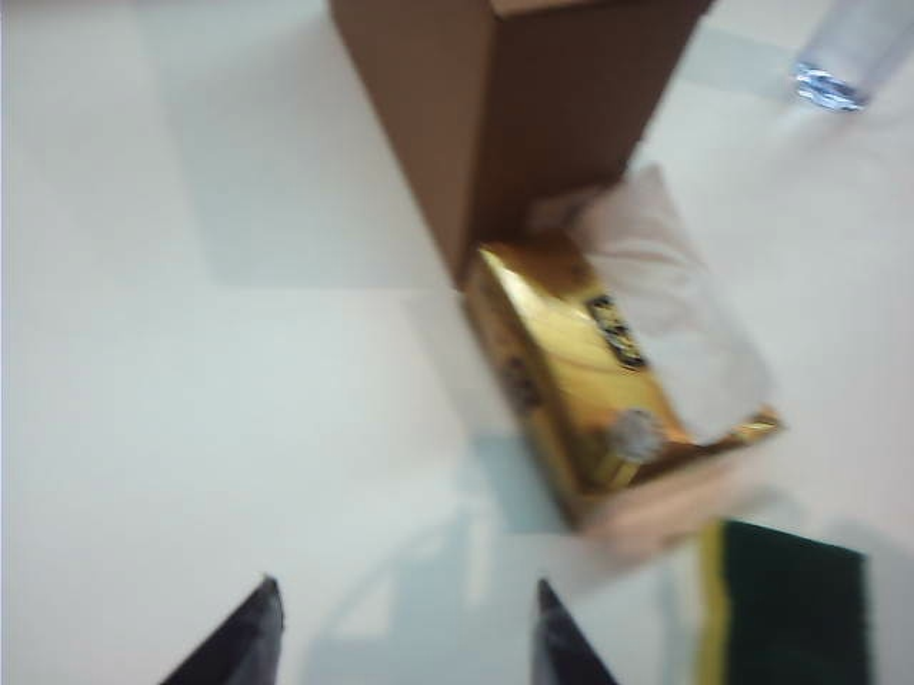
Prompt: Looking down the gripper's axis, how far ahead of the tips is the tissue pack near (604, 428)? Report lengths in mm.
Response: around 163 mm

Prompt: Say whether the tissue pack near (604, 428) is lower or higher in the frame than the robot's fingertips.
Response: higher

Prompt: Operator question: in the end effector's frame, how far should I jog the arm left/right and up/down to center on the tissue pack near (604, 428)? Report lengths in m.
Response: right 0.066 m; down 0.088 m

